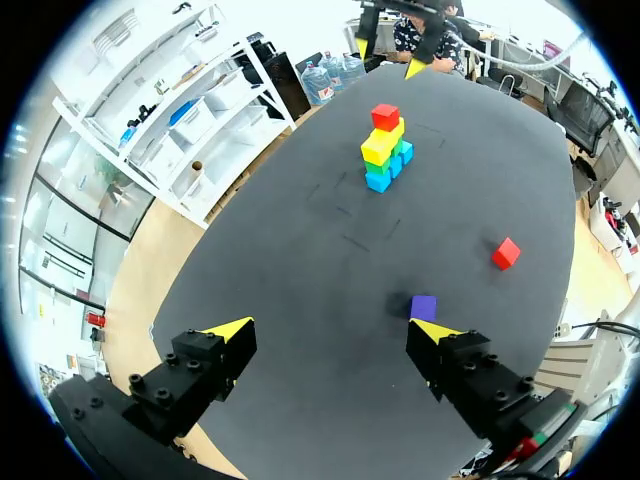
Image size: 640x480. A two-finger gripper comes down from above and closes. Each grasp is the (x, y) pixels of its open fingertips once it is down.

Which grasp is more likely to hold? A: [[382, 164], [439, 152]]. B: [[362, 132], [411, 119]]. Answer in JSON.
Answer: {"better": "B", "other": "misses"}

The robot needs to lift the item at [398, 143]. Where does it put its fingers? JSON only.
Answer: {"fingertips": [[364, 121], [404, 136]]}

